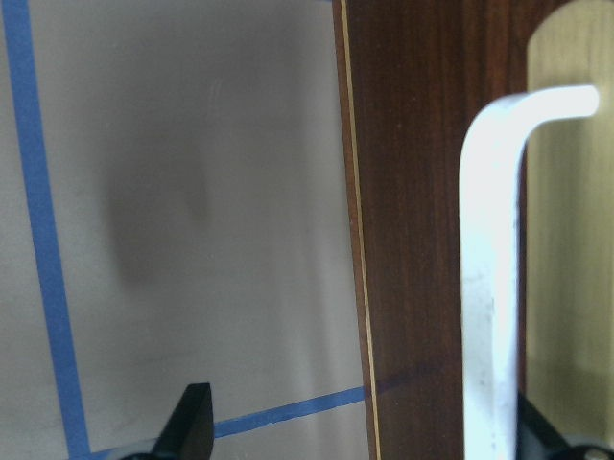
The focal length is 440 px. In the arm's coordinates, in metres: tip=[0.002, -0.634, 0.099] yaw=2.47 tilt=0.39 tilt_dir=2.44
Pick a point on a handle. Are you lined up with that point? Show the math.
Handle: pixel (490, 288)
Spot straight below the gripper: (264, 312)
Offset right in the image: about 0.023 m
Offset up in the image: about 0.045 m
Image right, in the arm's axes = (cos(yaw), sin(yaw)) = (cos(2.47), sin(2.47)) = (-0.783, 0.622)
Image up, in the arm's axes = (-sin(yaw), cos(yaw)) = (-0.622, -0.783)
Move = offset right * image right + offset up * image up = 0.023 * (-0.783, 0.622) + 0.045 * (-0.622, -0.783) = (-0.046, -0.021) m
Target = tip + move = (0.002, -0.634) + (-0.046, -0.021) = (-0.044, -0.655) m
Distance to move = sqrt((-0.046)^2 + (-0.021)^2) = 0.051 m
Lined up (within 0.02 m)? 0.051 >= 0.02, so no
